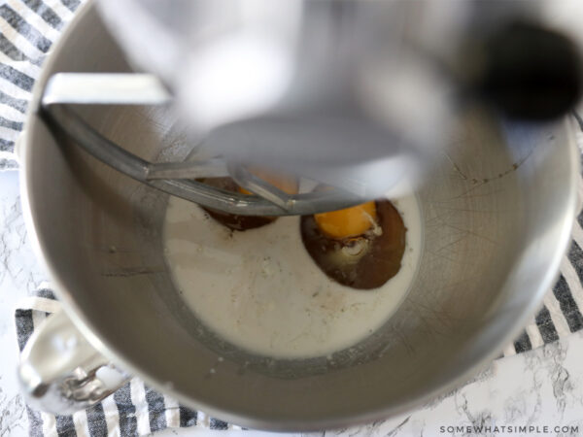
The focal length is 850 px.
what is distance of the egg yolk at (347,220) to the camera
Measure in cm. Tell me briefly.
Somewhere near 46.3 cm.
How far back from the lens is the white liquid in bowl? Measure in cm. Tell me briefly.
Looks like 46.6 cm.
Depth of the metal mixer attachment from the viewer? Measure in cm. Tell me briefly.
About 40.6 cm from the camera.
